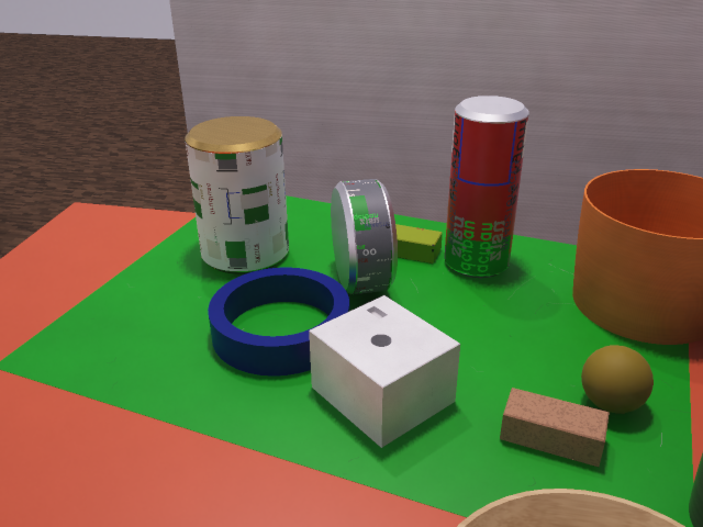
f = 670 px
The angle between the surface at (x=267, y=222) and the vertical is 0 deg.
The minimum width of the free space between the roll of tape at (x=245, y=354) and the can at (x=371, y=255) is 5 mm.
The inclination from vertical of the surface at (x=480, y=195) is 0 deg.
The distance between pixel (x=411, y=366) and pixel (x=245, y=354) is 116 mm.
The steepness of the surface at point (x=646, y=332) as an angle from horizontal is 85 deg.
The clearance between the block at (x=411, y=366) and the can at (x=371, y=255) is 42 mm.
